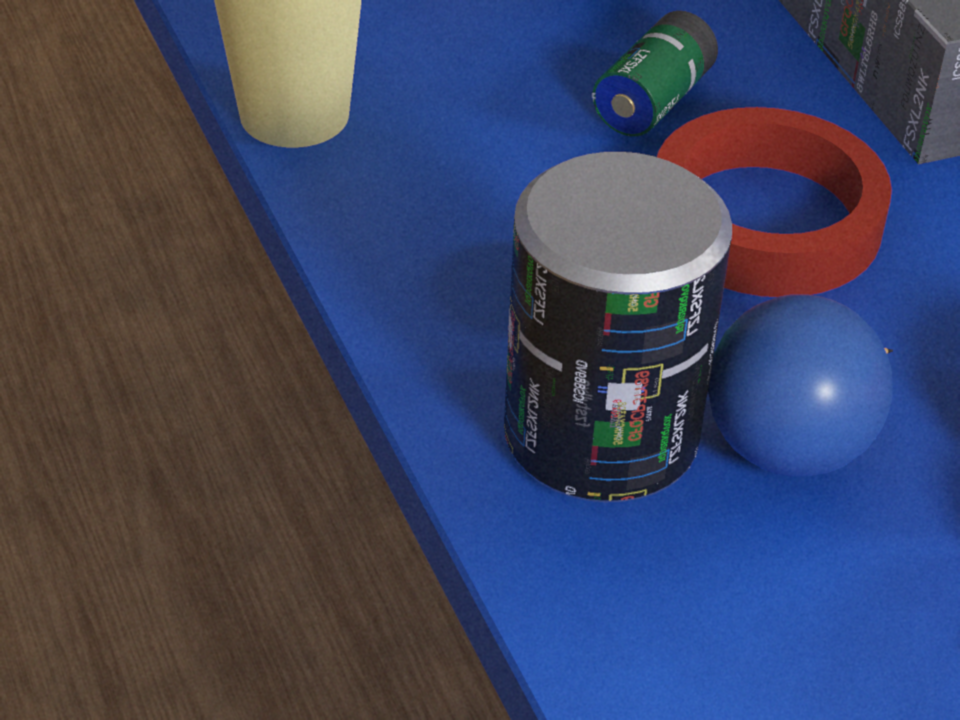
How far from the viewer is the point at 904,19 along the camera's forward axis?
80.7 cm

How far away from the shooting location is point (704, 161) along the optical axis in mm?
806

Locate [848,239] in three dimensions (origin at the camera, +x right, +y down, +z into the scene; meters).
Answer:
(0.150, -0.049, 0.747)

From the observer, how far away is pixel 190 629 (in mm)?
1470

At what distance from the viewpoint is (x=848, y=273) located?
2.493 ft

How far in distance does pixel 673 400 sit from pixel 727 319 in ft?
0.38

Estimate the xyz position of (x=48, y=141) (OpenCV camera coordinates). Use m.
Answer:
(-0.455, -0.231, 1.932)

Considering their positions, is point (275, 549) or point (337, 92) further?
point (275, 549)

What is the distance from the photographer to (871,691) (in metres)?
0.61

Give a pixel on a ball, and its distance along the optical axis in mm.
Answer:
(800,385), 637 mm

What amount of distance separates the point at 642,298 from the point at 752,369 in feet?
0.22

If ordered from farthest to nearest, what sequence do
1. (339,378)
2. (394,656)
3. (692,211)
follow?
(394,656) → (339,378) → (692,211)

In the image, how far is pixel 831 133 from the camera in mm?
799

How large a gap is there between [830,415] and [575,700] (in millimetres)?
134

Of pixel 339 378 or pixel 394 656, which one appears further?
pixel 394 656

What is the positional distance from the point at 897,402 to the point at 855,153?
0.13m

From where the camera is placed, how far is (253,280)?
1.78 meters

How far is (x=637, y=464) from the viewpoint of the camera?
65.4 centimetres
